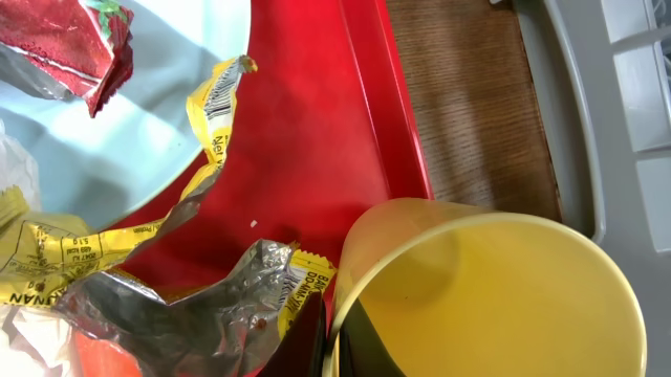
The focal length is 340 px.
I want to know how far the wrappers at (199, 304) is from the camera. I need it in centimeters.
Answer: Seen from the camera, the wrappers at (199, 304) lies at a depth of 11.0 centimeters.
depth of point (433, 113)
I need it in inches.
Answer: The camera sees point (433, 113) at a depth of 7.4 inches.
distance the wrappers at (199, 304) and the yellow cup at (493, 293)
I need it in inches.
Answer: Taking depth into account, the wrappers at (199, 304) and the yellow cup at (493, 293) are 4.1 inches apart.
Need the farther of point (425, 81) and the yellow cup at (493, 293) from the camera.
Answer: Between point (425, 81) and the yellow cup at (493, 293), the more distant from the lens is point (425, 81).
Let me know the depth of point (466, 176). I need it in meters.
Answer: The distance from the camera to point (466, 176) is 0.196 meters.
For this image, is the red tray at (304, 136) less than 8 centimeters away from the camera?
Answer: nope
